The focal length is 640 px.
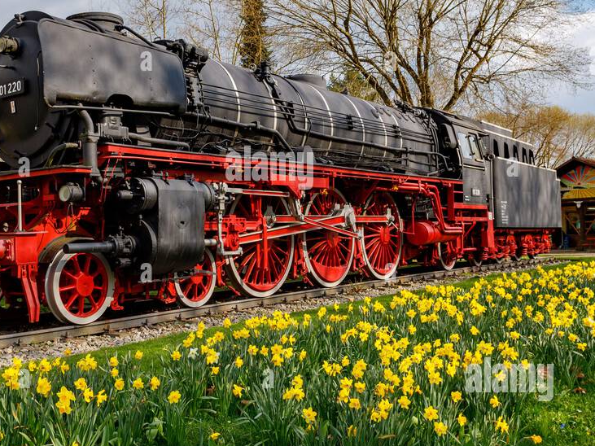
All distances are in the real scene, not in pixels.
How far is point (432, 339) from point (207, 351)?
7.38ft

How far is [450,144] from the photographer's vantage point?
15801 millimetres

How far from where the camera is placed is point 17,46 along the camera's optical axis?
786 centimetres

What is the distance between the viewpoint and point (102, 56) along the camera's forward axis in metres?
8.04

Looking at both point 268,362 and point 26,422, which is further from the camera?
point 268,362

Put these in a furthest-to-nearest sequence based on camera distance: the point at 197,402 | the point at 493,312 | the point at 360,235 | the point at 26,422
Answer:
the point at 360,235
the point at 493,312
the point at 197,402
the point at 26,422

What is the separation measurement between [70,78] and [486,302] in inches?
227

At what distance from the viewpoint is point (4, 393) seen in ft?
12.5

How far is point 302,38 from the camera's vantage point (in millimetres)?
26273

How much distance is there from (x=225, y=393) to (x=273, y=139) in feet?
22.8

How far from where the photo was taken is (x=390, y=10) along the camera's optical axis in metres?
25.8

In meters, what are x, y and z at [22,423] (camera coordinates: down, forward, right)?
(1.14, 3.58, -1.57)

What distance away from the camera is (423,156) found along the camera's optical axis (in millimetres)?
15166

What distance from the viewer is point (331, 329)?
20.1 ft

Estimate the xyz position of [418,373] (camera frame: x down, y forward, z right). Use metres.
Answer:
(1.02, 4.35, 0.81)

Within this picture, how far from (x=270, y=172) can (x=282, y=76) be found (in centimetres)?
247

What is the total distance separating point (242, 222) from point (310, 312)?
80.1 inches

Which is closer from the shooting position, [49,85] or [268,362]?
[268,362]

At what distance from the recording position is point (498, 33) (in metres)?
26.0

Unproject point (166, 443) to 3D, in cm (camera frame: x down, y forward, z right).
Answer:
(134, 389, -80)

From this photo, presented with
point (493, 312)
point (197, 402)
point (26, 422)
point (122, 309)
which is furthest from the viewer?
point (122, 309)

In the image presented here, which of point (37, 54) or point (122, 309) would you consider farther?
point (122, 309)

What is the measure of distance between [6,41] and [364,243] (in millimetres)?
7875
